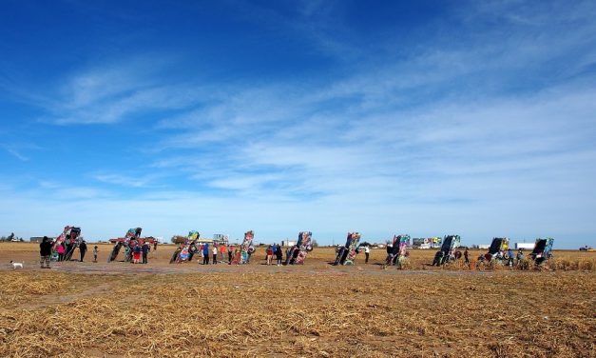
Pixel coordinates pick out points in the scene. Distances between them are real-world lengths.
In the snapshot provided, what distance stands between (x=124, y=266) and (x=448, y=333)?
108 ft

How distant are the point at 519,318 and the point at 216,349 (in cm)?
930

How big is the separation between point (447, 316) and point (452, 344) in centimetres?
336

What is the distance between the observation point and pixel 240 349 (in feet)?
31.9

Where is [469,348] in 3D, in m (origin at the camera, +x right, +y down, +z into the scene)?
(3.87, 3.84, 9.79)

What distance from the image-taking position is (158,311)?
13.5 m

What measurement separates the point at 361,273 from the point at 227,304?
1844cm

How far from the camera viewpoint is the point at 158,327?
1133 centimetres

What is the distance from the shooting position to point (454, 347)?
32.8ft

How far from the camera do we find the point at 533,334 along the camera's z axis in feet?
36.5

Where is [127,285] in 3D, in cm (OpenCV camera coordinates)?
(-854, 532, 2172)

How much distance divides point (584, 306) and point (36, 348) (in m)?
17.1

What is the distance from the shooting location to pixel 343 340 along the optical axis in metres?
10.6

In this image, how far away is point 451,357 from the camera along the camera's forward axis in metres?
9.09

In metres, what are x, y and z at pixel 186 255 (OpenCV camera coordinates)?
(-11.61, 7.99, 45.16)

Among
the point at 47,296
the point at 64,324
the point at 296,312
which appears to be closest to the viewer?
the point at 64,324

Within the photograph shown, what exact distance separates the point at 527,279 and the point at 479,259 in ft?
45.7

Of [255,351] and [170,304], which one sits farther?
[170,304]

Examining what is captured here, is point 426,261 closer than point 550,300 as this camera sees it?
No

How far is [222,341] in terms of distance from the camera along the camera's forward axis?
33.8 ft

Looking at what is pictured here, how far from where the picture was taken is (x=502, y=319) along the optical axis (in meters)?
13.1

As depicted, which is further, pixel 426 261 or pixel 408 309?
pixel 426 261

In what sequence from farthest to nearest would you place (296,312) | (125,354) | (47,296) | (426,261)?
1. (426,261)
2. (47,296)
3. (296,312)
4. (125,354)
